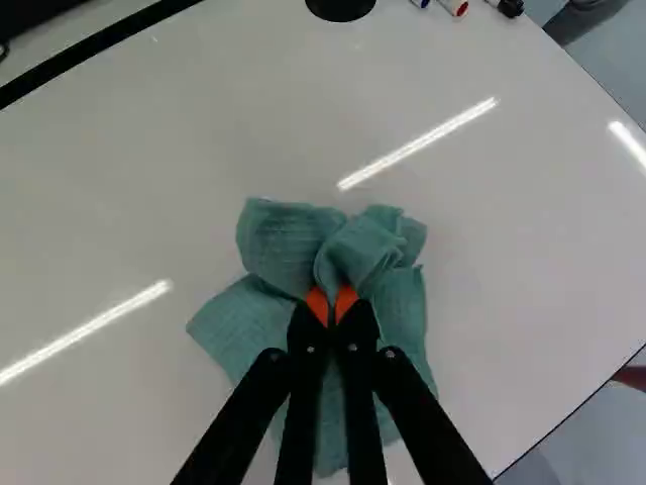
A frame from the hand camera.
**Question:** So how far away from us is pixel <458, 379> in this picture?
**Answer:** 0.204 metres

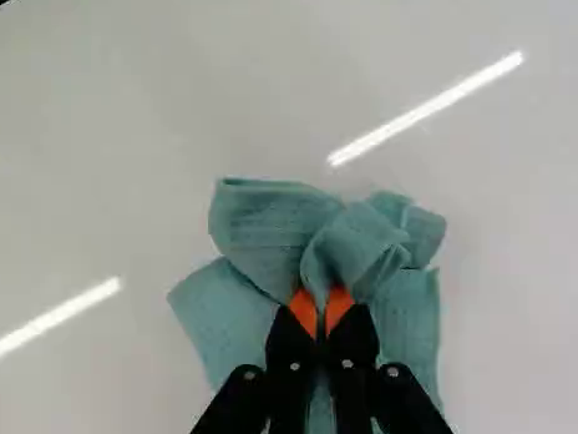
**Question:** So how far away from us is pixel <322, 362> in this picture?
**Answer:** 0.124 metres

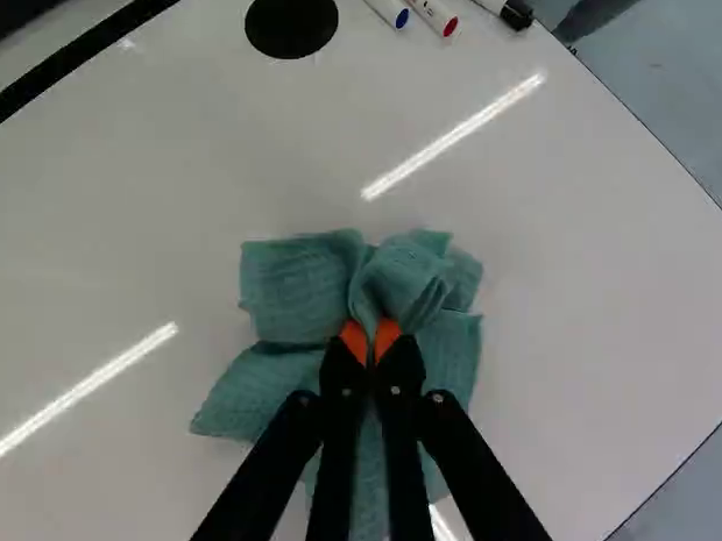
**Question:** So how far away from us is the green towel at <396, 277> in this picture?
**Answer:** 0.155 metres

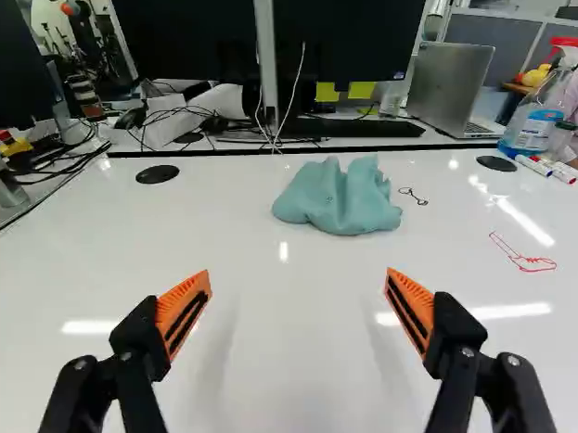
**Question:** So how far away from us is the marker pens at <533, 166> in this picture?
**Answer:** 0.516 metres

